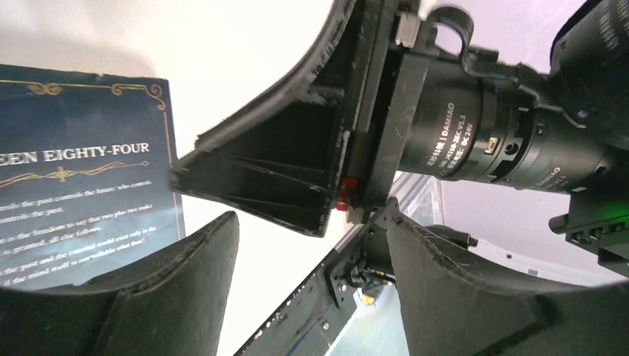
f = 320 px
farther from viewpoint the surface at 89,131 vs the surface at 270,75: The surface at 270,75.
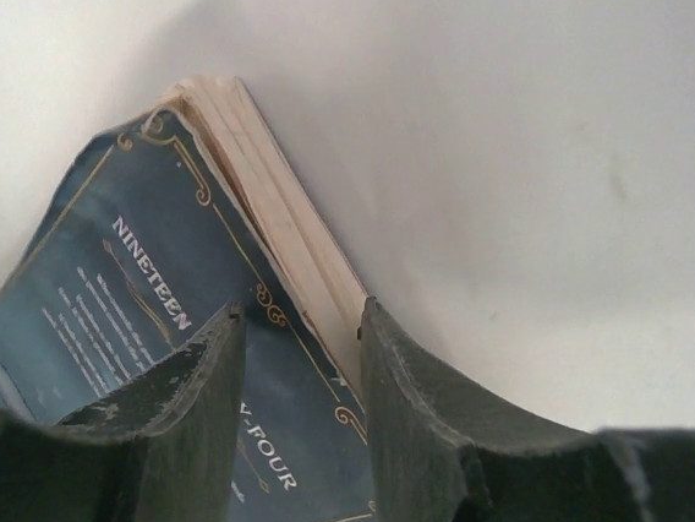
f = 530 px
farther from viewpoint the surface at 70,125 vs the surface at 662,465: The surface at 70,125.
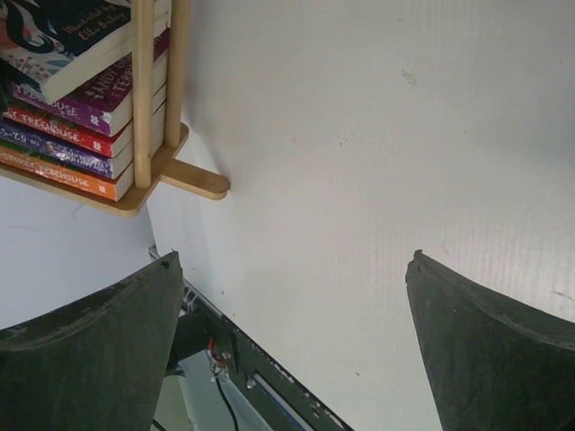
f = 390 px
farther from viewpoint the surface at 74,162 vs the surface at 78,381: The surface at 74,162.
